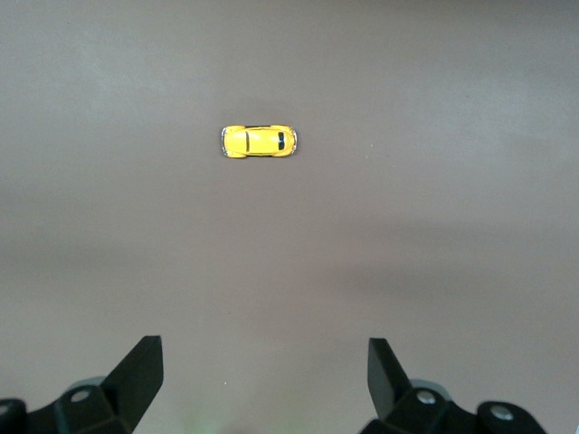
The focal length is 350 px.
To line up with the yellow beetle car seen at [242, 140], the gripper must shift left.
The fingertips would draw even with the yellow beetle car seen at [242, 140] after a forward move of 0.37 meters.
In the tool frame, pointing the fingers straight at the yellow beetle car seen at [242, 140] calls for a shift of 0.06 meters left and 0.13 meters up.
